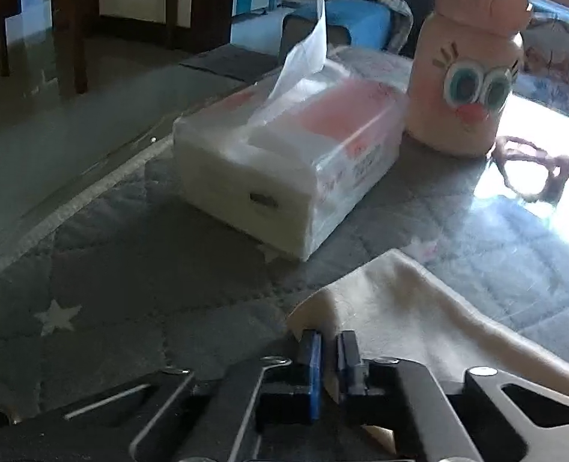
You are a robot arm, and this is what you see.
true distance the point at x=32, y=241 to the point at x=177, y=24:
2.56 m.
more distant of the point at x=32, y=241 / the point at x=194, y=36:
The point at x=194, y=36.
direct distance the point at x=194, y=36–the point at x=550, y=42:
1.89 m.
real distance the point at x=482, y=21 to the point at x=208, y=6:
2.46 m.
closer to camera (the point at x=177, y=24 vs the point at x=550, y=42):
The point at x=550, y=42.
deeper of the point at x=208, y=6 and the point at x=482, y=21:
The point at x=208, y=6.
